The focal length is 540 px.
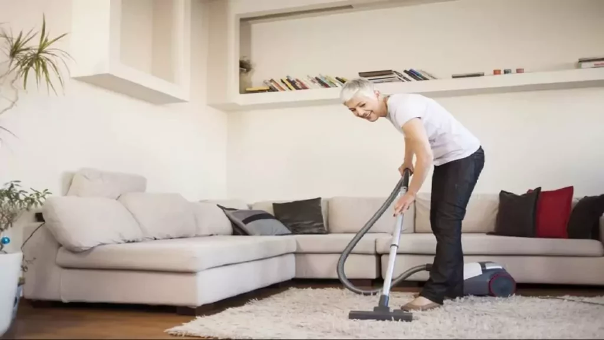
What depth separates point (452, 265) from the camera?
2.73 metres

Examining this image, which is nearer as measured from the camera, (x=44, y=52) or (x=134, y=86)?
(x=44, y=52)

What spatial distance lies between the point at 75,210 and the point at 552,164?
3.85 meters

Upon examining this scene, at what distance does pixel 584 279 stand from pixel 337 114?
264 cm

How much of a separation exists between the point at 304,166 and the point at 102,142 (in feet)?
6.83

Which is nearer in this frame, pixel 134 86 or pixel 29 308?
pixel 29 308

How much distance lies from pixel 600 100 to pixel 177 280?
12.7 feet

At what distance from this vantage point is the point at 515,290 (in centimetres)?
345

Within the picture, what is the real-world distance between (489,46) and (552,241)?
2.09 meters

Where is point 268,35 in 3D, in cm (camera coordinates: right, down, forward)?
(-36, -141, 571)

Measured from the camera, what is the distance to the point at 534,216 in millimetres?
3936

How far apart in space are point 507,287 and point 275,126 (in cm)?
294

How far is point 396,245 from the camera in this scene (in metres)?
2.60

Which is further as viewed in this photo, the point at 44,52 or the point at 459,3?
the point at 459,3

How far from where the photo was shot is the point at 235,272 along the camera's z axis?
3.09 metres

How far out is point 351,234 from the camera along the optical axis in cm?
446

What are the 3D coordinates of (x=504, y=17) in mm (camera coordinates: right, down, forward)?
(1843, -1391, 4969)

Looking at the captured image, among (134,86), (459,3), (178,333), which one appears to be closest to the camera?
(178,333)

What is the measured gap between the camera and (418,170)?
2527 millimetres

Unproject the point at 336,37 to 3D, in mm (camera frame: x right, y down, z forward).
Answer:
(347, -1330, 5473)

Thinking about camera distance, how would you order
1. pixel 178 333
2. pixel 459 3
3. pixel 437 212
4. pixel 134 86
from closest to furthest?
pixel 178 333 < pixel 437 212 < pixel 134 86 < pixel 459 3

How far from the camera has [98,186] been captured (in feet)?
11.4

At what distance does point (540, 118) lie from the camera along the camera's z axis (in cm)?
479
